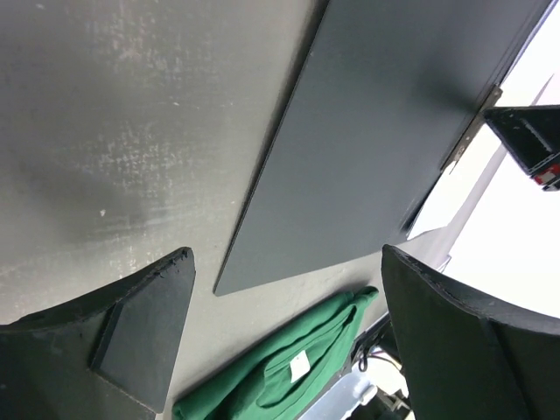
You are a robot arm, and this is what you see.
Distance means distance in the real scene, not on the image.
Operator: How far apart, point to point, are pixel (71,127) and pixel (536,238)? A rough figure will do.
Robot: 84 centimeters
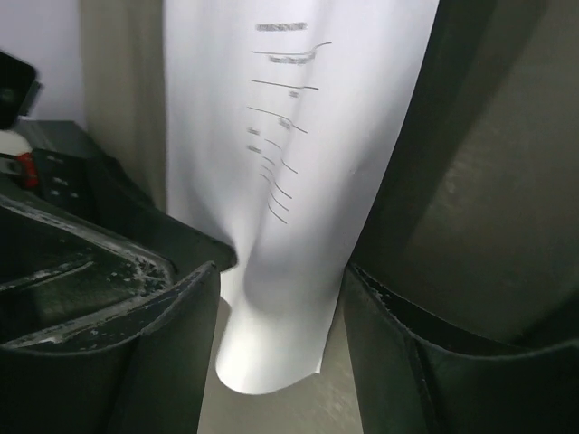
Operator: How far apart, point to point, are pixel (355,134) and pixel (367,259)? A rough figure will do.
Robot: 5 centimeters
